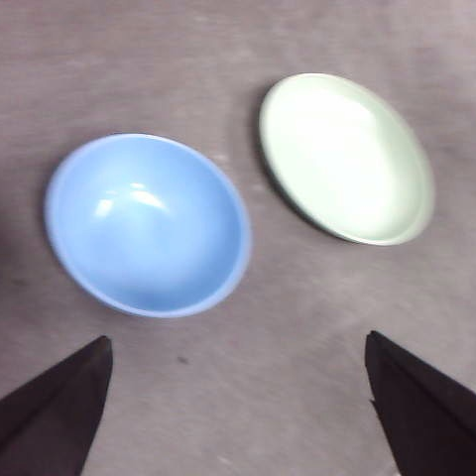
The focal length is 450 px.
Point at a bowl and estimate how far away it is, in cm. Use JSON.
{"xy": [148, 225], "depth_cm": 35.7}
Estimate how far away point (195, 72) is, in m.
0.452
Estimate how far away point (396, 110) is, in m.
0.566
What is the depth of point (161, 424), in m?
0.310
